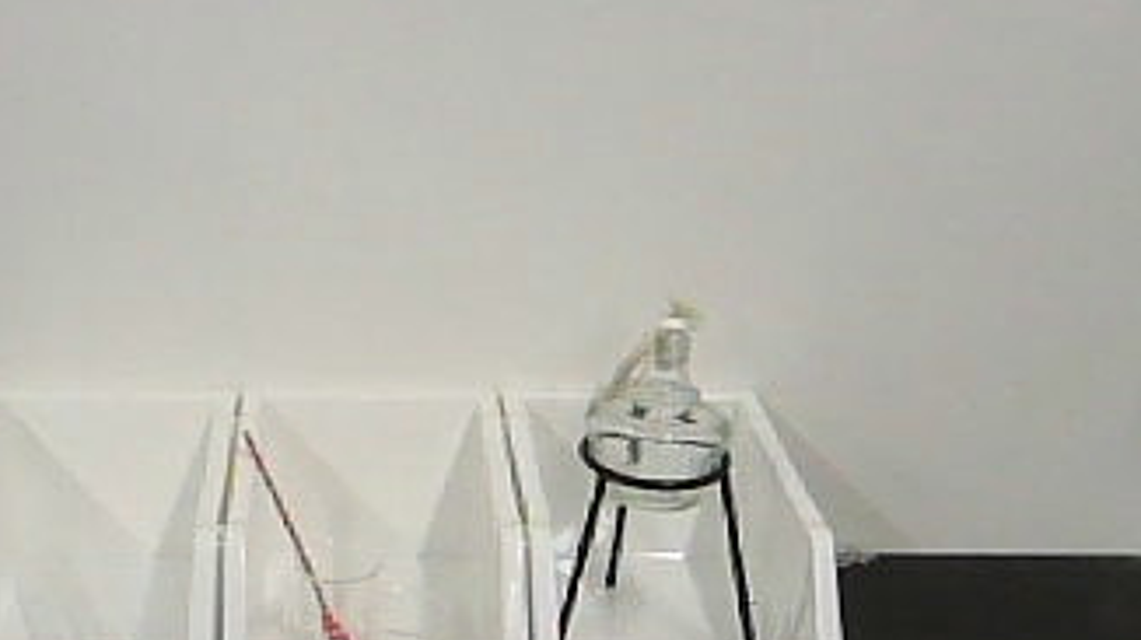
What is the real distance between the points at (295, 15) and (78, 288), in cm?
20.5
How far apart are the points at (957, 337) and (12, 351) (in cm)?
56.8
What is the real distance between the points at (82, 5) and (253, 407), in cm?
25.2
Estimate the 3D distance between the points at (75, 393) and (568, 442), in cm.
30.0
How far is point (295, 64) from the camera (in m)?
0.967
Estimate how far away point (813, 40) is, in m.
0.962
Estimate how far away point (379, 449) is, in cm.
105.0
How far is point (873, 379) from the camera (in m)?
1.041
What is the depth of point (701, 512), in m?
1.061
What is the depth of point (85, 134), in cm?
97.8
